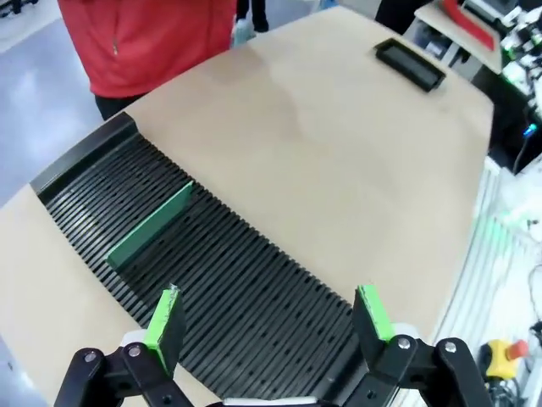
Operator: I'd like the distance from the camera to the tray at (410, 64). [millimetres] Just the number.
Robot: 698
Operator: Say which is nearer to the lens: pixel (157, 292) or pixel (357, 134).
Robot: pixel (157, 292)
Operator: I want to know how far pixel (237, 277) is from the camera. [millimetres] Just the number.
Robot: 340
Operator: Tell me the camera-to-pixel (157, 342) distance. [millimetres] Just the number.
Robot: 97
